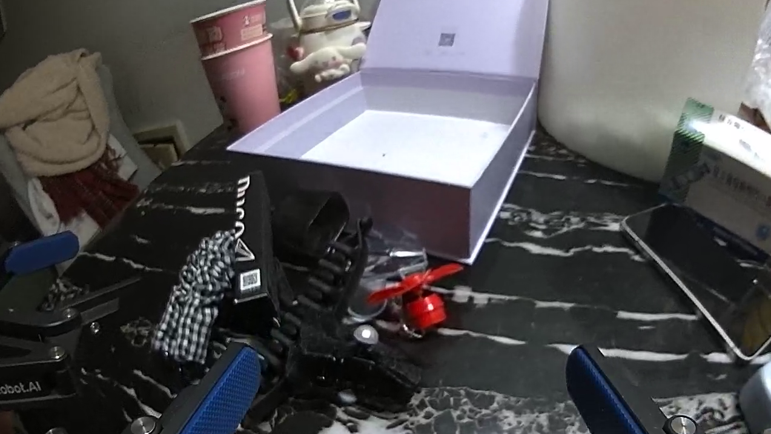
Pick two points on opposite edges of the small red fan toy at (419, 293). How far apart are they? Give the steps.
Actual size: about 3.1 cm
Edge pixels: (410, 274), (435, 326)
Apparent size = sqrt((435 - 410)^2 + (326 - 274)^2) = 58 px
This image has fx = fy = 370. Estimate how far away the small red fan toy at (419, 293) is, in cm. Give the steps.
Depth = focal length * actual size / apparent size = 370 * 3.1 / 58 = 19.8 cm
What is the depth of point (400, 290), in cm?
19.8
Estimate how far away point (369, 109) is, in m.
0.465
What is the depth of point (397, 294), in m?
0.195
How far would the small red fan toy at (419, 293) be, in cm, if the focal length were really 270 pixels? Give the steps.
Depth = focal length * actual size / apparent size = 270 * 3.1 / 58 = 14.4 cm
